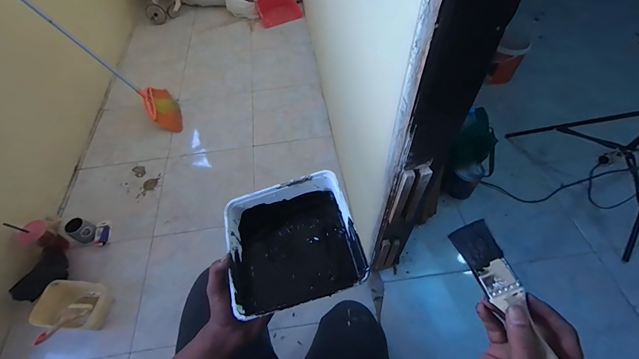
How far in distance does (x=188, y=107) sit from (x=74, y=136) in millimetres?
503

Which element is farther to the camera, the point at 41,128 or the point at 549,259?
the point at 41,128

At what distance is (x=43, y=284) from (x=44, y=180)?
0.409 metres

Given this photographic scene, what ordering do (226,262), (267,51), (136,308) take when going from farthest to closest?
(267,51), (136,308), (226,262)

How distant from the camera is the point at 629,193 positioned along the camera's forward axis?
43.61 inches

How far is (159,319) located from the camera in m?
1.002

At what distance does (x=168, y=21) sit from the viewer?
199.5 centimetres

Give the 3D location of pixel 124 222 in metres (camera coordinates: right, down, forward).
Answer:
(-0.774, 0.169, 1.203)

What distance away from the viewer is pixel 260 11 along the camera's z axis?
76.10 inches

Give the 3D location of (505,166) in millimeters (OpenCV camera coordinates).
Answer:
(806, -59, 1320)

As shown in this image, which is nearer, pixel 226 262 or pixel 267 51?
pixel 226 262

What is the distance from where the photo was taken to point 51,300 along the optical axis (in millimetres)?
975

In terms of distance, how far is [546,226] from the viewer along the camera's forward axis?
1.103 m

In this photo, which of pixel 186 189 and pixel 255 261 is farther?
pixel 186 189

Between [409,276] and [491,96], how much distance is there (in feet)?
3.443

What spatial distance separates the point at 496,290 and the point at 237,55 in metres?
1.824

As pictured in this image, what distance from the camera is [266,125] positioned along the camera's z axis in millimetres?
1467

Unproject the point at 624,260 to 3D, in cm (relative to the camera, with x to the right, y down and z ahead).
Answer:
(102.9, 27.2, 103.2)

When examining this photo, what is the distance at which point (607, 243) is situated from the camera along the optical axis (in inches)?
41.79

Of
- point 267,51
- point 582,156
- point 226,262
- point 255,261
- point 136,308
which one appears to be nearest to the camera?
point 226,262

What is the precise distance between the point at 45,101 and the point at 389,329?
152.4 cm

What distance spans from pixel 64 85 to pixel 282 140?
919 mm

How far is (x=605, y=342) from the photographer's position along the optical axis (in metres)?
0.863
